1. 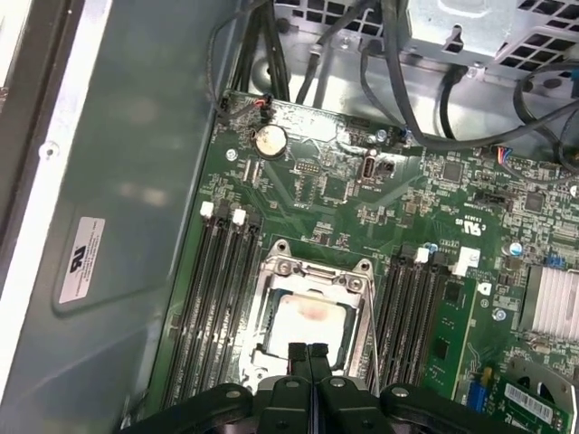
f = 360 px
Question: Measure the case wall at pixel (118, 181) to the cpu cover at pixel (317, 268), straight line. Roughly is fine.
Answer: 13 cm

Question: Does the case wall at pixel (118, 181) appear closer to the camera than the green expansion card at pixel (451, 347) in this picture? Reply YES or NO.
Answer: YES

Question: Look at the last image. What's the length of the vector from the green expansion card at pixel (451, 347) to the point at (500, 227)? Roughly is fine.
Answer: 9 cm

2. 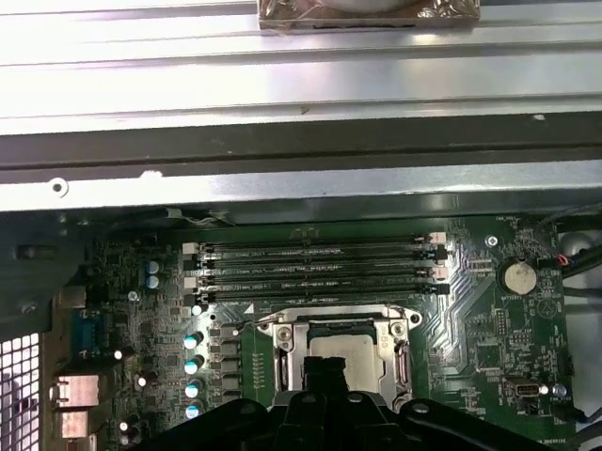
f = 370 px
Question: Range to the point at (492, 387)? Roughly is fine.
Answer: 23 cm

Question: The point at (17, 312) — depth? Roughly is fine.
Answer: 17 cm

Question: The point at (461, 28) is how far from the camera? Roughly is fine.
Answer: 27 cm

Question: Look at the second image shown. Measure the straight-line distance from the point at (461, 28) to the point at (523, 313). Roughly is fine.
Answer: 21 cm

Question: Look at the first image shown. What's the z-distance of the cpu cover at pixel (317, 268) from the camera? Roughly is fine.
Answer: 23 cm

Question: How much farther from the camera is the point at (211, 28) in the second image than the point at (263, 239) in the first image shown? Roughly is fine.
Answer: 4 cm

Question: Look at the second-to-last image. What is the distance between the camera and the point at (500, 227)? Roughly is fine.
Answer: 24 cm

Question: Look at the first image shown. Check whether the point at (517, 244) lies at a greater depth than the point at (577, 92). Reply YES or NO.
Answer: YES

